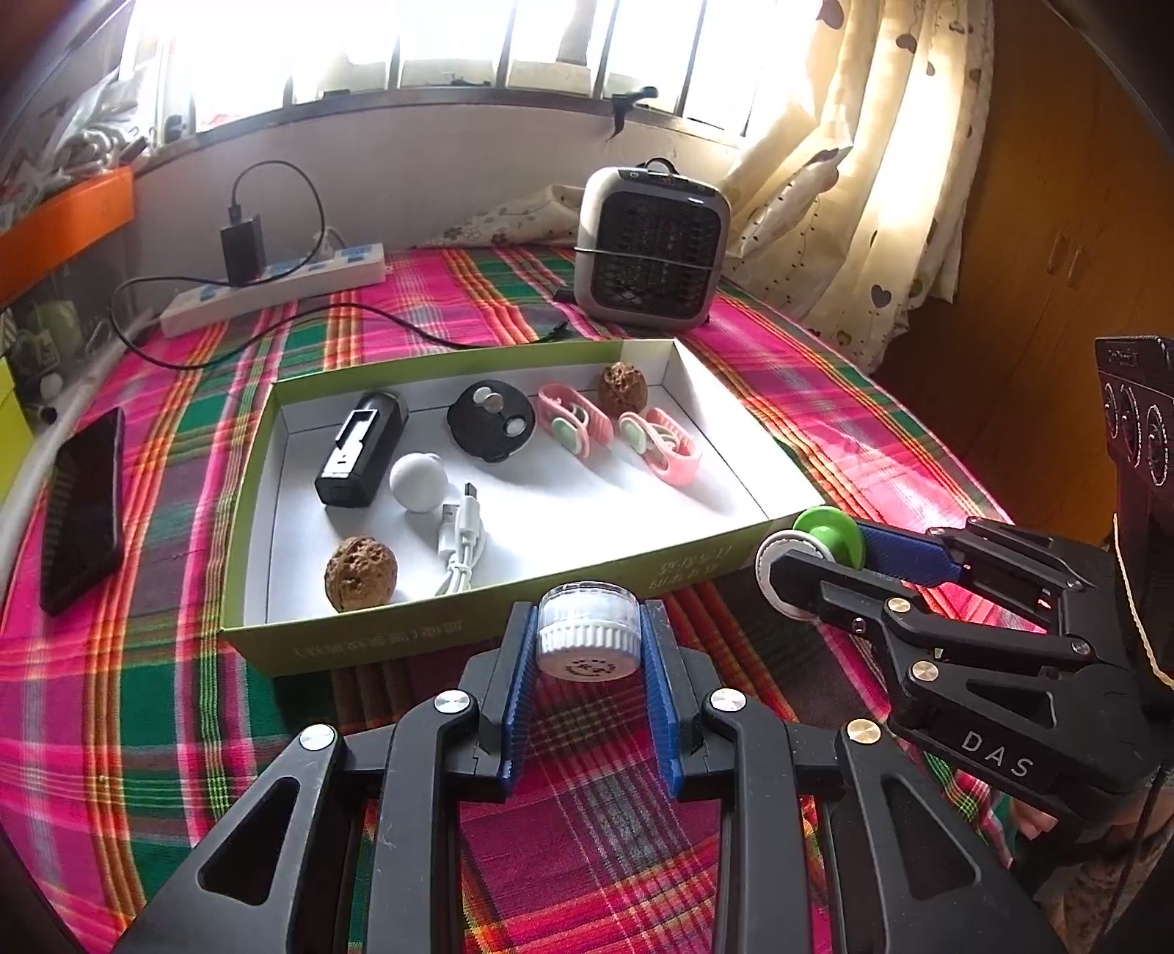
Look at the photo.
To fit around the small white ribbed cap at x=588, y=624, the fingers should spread 2.5 cm.
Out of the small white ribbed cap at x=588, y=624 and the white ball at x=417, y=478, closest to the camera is the small white ribbed cap.
